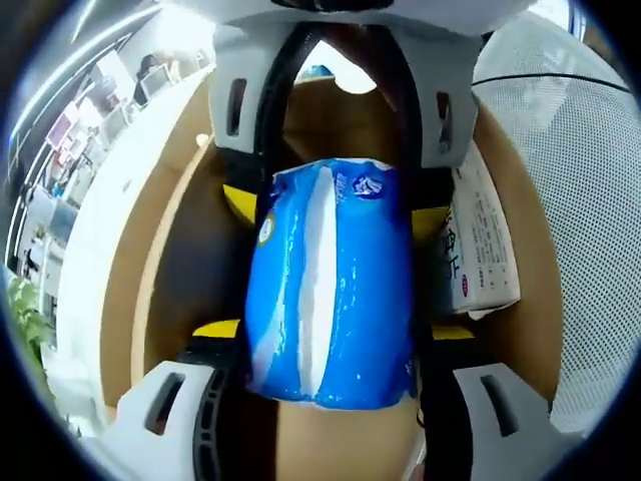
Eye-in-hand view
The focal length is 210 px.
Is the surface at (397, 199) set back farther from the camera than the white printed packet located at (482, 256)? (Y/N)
Y

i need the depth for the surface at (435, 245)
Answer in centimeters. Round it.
The surface at (435, 245) is at a depth of 11 cm.

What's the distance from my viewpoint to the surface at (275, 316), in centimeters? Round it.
From where the picture was taken, the surface at (275, 316) is about 8 cm away.

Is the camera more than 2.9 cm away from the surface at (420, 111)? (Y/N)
Y

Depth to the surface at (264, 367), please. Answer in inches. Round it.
The distance between the lens and the surface at (264, 367) is 3 in.

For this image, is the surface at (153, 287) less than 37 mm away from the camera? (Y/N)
N

